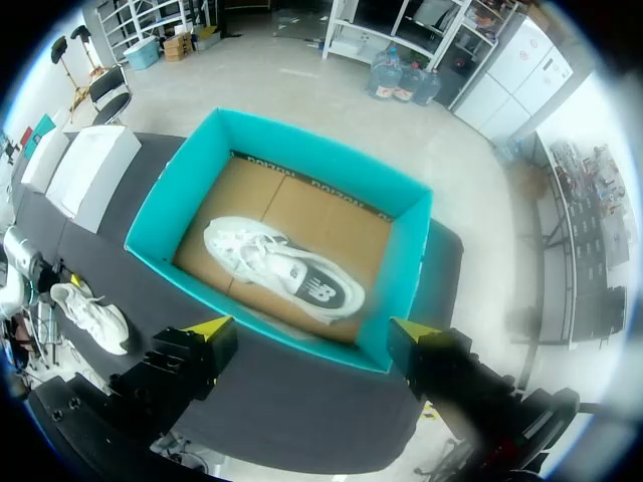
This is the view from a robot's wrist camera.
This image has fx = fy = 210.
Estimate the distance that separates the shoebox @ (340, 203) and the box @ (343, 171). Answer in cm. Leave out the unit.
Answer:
9.3
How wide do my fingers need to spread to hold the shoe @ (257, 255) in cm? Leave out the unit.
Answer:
7.4
